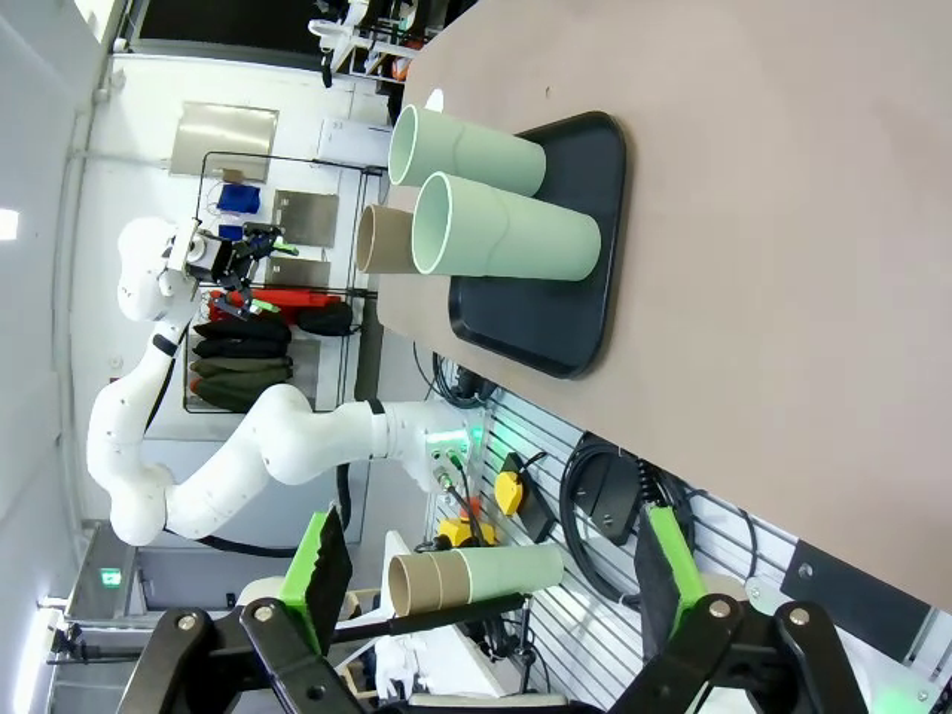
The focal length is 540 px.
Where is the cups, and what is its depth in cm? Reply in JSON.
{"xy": [507, 232], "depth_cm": 43.4}
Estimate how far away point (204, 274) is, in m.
0.733
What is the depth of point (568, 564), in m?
0.753
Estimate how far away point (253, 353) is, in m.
3.899
